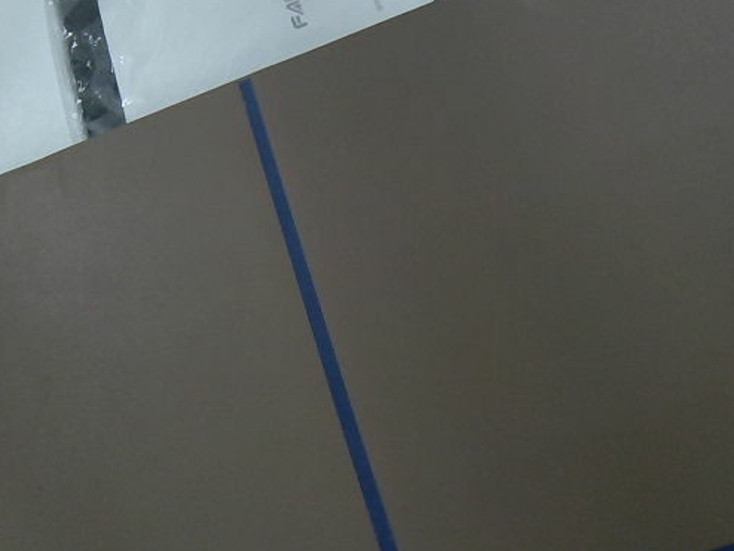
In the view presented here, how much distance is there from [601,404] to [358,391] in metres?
0.14

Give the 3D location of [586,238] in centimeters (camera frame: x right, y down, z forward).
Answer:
(13.5, -2.3, 42.4)

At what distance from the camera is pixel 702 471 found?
14.80 inches

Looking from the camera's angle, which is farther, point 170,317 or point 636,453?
point 170,317

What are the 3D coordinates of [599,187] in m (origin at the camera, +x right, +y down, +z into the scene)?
(0.145, -0.055, 0.430)

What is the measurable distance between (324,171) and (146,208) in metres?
0.13

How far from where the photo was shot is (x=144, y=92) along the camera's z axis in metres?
0.58

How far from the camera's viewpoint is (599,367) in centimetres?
40.2

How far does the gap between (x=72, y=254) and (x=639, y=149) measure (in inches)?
15.47

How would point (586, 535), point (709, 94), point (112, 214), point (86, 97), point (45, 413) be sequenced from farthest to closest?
point (86, 97) → point (112, 214) → point (45, 413) → point (709, 94) → point (586, 535)

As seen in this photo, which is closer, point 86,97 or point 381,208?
point 381,208

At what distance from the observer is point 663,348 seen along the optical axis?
39.7cm

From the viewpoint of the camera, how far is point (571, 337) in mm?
410

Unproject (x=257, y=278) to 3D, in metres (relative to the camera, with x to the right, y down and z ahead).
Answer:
(-0.073, 0.002, 0.462)

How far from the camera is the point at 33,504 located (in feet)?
1.48

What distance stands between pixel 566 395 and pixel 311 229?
0.636 feet

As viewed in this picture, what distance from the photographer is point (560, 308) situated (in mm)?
415

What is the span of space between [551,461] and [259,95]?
317 millimetres

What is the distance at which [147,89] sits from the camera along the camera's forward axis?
0.58 meters

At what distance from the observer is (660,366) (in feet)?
1.29

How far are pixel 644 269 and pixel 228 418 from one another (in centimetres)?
27.2

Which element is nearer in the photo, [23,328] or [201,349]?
[201,349]

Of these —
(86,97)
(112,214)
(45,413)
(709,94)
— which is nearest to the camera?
(709,94)
